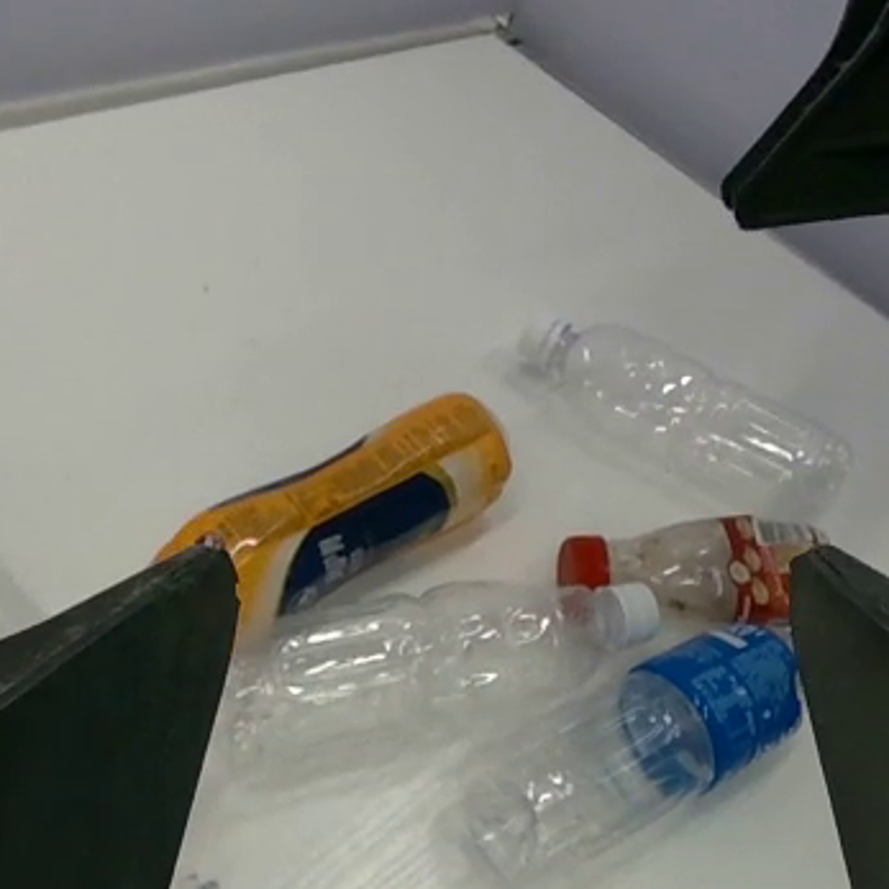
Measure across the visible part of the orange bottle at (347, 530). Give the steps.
True span ≈ 5.5 cm
Edge pixels: (313, 466), (368, 570)
Span in pixels = √((368 - 313)² + (570 - 466)²) = 118 px
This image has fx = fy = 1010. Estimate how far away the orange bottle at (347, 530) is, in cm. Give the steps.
Depth = focal length × true span / span in pixels = 1010 × 5.5 / 118 = 47.1 cm
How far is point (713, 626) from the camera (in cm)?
53.4
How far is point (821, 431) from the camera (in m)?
0.69
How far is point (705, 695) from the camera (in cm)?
44.5
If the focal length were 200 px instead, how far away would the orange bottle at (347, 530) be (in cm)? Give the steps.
Depth = focal length × true span / span in pixels = 200 × 5.5 / 118 = 9.3 cm
